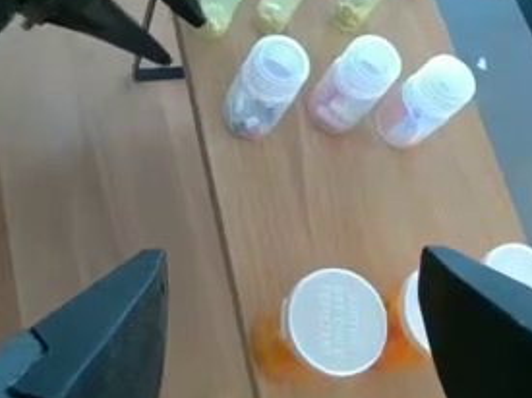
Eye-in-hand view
Sweeping a vertical line from the image's left edge toward its right, would it reach the cap at (337,312) before the white-capped bottle at (422,103)?

yes

Measuring horizontal pixel position from the image's left edge, is the white-capped bottle at (422,103) nearer to that edge than the cap at (337,312)?

no

